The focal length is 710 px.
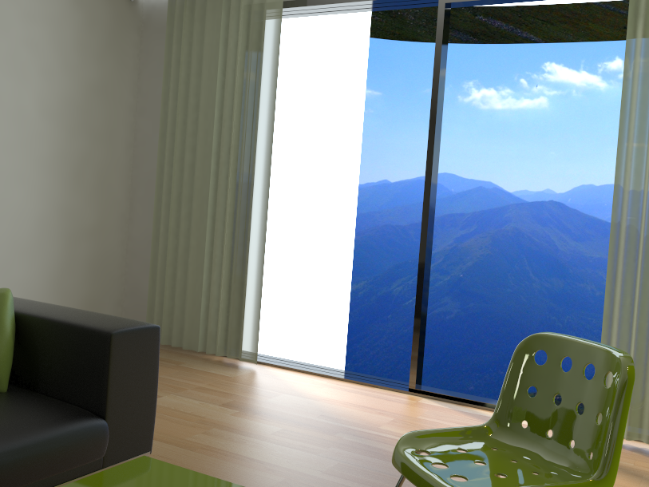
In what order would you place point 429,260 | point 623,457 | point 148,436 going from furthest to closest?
point 429,260 → point 623,457 → point 148,436

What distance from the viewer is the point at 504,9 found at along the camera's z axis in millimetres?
10123

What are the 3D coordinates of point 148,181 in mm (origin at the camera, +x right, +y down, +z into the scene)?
(-1345, -472, 5384)

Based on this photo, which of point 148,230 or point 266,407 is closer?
point 266,407

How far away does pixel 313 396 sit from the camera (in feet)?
13.5

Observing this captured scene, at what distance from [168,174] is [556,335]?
359 centimetres

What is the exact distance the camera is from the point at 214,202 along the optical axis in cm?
495

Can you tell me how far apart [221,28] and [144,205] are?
4.82ft

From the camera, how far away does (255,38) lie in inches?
187

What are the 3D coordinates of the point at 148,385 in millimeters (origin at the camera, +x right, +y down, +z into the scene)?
(-633, 508, 2548)

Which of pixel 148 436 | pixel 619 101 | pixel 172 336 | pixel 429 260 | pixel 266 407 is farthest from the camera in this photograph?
pixel 619 101

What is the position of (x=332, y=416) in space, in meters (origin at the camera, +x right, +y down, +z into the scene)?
(0.04, 0.91, 3.75)

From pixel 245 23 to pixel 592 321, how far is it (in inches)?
274

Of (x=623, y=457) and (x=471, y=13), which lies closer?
(x=623, y=457)

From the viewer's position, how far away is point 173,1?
513 centimetres

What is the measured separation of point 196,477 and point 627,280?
103 inches

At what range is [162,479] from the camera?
1850 mm

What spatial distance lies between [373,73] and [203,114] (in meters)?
5.87

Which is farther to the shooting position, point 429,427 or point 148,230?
point 148,230

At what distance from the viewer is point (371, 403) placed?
13.3 feet

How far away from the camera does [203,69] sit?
4.94 metres

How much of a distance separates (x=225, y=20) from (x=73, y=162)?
1.46 m

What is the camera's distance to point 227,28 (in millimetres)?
4900
